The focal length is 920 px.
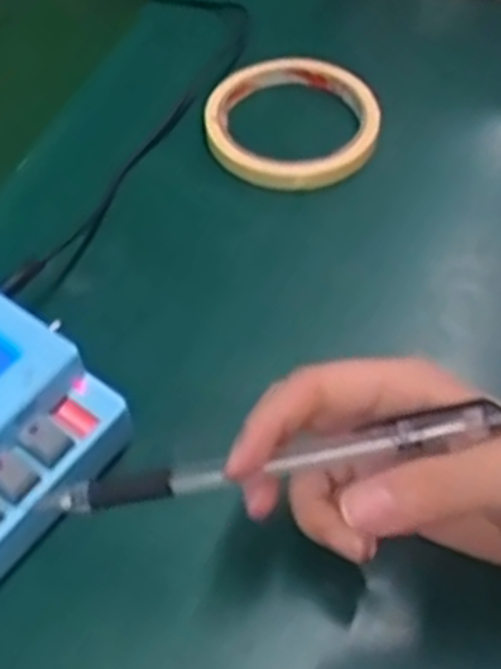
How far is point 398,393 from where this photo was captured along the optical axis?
12.15 inches

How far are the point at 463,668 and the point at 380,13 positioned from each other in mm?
396

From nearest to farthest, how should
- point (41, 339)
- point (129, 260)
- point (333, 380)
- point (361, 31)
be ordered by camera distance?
point (333, 380) < point (41, 339) < point (129, 260) < point (361, 31)

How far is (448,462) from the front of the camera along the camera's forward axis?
11.09 inches

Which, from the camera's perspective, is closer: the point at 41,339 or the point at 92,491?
the point at 92,491

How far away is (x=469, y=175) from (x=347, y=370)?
465 mm

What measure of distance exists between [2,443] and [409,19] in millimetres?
398

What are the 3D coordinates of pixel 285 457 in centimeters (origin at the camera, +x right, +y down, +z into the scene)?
(1.1, 3.9, 30.5)

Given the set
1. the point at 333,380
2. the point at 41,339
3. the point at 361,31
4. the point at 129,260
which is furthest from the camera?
the point at 361,31

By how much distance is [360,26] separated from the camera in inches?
23.81

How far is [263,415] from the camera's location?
300 mm

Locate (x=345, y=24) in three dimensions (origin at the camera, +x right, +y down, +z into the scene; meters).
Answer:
(0.065, -0.211, 0.609)

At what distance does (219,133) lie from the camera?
47.4 centimetres

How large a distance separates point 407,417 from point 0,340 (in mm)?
158

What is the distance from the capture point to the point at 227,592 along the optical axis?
0.379 meters

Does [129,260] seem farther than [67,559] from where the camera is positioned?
Yes

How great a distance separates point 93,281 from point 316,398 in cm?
17.1

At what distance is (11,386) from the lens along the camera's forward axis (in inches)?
13.60

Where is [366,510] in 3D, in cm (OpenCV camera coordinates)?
(3.3, 5.0, 27.5)

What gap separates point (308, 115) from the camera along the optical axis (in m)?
0.522

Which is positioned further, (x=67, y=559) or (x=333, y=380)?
(x=67, y=559)

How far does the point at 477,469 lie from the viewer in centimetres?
28.1

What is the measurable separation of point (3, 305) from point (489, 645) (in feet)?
0.772
